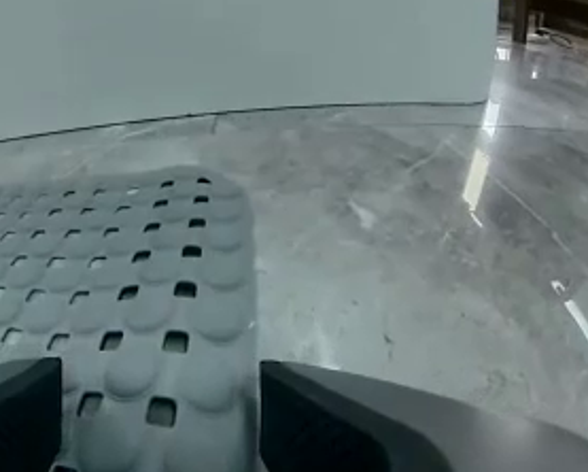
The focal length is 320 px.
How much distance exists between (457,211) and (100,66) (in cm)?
36.3

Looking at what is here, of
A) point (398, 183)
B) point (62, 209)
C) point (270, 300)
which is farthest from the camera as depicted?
point (398, 183)

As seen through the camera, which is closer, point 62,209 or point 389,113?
point 62,209

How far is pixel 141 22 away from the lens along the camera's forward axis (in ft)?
0.865

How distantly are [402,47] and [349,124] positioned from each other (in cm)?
11.3

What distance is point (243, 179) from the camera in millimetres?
232

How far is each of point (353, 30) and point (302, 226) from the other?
246 mm

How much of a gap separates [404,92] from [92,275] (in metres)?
0.373

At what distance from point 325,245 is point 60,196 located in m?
0.190

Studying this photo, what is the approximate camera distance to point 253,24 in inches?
11.50

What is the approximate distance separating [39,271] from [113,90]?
0.258m

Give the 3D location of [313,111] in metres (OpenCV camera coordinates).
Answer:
(0.026, -0.134, 0.353)

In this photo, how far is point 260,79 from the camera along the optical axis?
1.082 feet

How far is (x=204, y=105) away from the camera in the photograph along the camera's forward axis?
0.336m

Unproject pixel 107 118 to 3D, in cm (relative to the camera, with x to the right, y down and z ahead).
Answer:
(-21.5, -14.2, 32.0)

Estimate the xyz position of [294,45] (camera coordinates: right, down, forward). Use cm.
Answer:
(1.2, -19.6, 31.4)

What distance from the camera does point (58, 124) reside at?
31.0cm

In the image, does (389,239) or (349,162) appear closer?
(389,239)

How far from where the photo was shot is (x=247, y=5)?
27.9 cm

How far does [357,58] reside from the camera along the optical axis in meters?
0.335

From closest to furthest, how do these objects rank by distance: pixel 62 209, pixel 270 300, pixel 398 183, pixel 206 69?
pixel 270 300, pixel 62 209, pixel 398 183, pixel 206 69

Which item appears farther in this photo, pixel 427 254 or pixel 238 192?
pixel 238 192

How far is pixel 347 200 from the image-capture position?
0.717ft
